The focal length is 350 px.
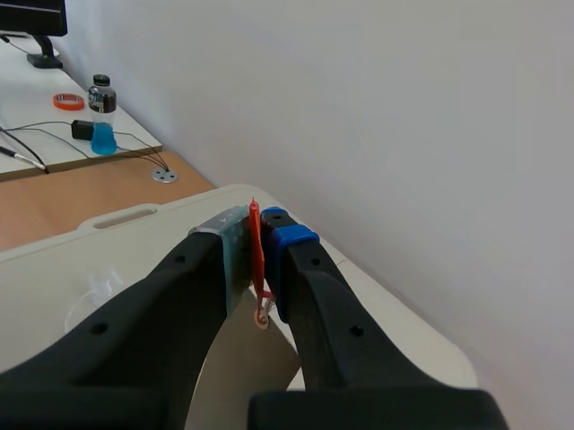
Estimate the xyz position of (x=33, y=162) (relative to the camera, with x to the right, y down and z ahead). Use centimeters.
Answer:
(-67.4, -13.2, 90.3)

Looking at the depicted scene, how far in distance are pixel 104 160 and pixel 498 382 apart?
1.12m

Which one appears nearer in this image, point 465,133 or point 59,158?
point 465,133

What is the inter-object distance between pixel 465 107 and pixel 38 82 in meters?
1.39

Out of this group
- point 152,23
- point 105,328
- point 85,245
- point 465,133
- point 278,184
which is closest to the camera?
point 105,328

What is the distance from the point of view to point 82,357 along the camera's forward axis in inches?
2.22

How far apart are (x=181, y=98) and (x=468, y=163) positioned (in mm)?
807

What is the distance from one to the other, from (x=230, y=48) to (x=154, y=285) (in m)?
0.89

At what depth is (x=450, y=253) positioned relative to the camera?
65.2 cm

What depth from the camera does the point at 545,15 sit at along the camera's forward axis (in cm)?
46.8

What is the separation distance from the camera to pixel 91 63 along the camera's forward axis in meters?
1.32

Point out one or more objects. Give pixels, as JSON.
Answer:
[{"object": "plate", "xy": [256, 367]}, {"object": "thin orange handle", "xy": [257, 255]}, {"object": "orange ring", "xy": [67, 100]}]

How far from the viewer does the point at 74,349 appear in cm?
5.8

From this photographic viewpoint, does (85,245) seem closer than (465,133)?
Yes

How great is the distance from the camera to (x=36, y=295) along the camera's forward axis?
42.4 centimetres

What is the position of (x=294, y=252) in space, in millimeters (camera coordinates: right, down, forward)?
(1, 11, 97)

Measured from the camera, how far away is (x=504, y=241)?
1.928 feet

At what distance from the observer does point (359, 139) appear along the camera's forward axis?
2.304 feet
